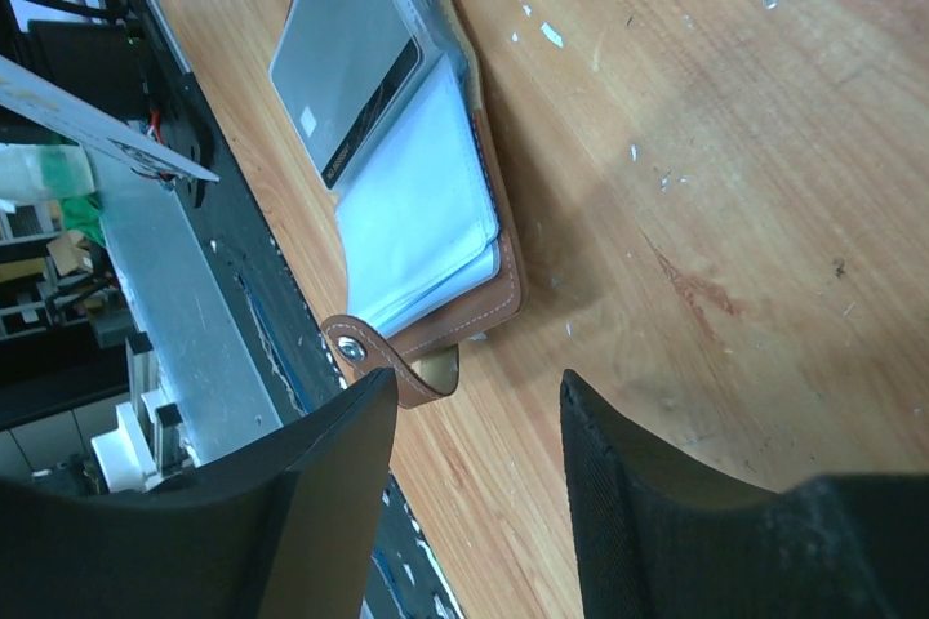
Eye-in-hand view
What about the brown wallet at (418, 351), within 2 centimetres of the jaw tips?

Nope

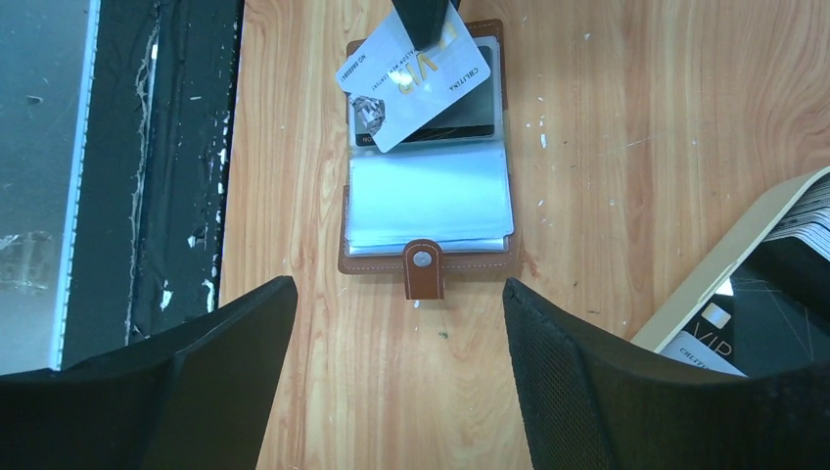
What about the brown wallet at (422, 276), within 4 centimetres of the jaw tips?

Nope

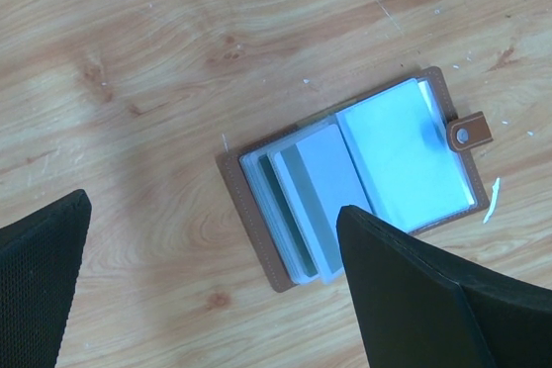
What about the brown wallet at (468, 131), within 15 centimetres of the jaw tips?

Nope

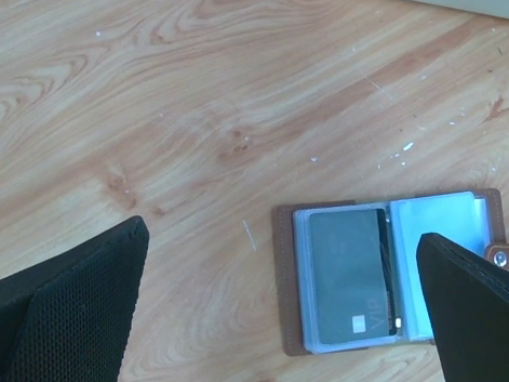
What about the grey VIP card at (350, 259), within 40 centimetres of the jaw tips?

Yep

